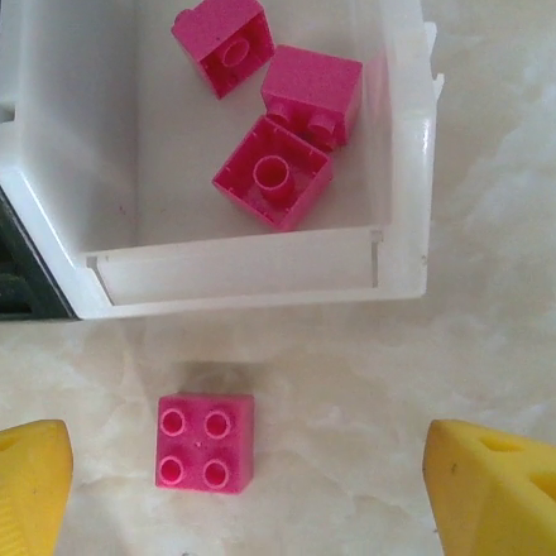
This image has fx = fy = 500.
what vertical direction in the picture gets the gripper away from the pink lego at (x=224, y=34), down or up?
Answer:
down
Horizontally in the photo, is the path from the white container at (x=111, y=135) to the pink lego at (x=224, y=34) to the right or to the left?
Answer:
right
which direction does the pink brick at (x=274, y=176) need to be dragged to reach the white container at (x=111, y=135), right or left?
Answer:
left
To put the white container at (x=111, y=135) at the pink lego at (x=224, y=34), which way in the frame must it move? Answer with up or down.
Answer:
up
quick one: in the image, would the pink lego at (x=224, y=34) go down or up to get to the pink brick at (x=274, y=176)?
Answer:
down
